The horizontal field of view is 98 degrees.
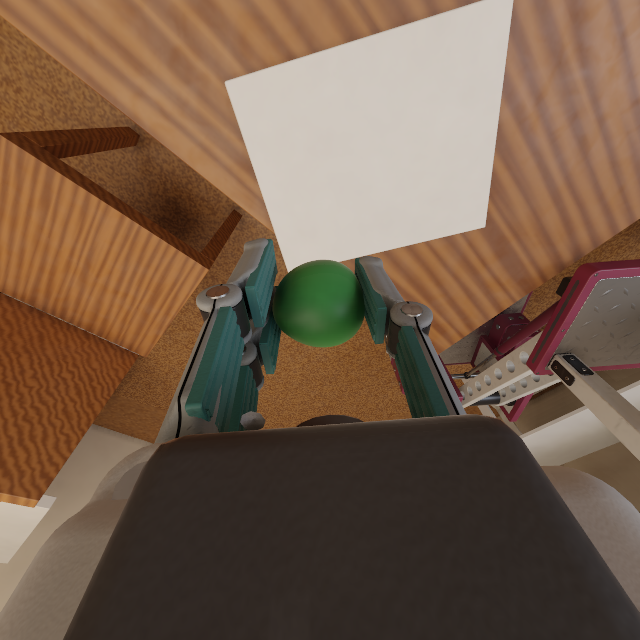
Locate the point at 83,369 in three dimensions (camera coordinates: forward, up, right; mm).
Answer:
(734, -132, -628)

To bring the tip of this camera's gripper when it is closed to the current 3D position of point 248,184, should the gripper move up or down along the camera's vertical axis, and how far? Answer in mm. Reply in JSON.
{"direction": "up", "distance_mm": 152}

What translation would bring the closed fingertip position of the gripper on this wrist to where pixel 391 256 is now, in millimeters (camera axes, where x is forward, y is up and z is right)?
(267, 79, 104)

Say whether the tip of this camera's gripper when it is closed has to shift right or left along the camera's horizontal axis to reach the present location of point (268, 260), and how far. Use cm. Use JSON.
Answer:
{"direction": "left", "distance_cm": 2.1}

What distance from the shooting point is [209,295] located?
8.9 centimetres

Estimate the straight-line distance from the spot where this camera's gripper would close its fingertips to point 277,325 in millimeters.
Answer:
25

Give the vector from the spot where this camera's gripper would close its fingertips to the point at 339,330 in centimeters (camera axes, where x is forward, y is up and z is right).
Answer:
(-1.5, -1.7, 0.9)

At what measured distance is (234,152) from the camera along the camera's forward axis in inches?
12.39

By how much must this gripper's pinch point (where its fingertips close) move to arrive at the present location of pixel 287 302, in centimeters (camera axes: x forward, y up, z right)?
(-1.6, -0.5, -1.3)

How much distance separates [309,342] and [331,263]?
0.04 meters

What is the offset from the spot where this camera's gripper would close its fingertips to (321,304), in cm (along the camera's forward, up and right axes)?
(-2.0, -0.6, 0.2)

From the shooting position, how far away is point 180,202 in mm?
1064

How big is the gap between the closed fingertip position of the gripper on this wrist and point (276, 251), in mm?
1120

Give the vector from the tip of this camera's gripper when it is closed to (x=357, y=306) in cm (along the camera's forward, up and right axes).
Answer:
(-1.4, -0.7, 1.7)

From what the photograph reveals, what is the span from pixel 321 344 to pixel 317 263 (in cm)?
3.7

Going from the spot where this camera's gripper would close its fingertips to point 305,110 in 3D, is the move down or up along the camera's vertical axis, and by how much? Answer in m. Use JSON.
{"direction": "up", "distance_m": 0.209}

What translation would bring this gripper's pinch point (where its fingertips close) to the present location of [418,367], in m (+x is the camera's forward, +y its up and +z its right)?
(-0.054, -0.026, 0.029)

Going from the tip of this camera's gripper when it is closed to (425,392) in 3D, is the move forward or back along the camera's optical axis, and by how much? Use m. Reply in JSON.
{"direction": "back", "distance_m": 0.060}

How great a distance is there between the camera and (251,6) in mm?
249

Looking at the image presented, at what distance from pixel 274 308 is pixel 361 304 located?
0.04 metres
